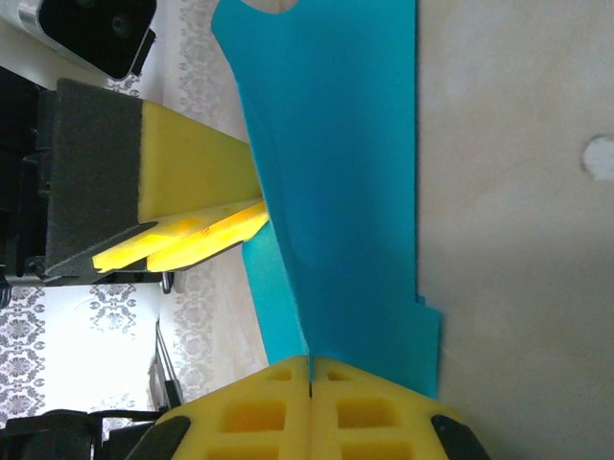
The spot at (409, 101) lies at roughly 8cm from the camera.
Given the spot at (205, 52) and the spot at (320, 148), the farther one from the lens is the spot at (205, 52).
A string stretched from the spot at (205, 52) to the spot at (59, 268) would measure 25cm.
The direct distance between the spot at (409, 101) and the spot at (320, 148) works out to 3cm.
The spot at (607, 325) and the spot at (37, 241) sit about 15cm from each other.
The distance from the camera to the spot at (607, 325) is 5cm.
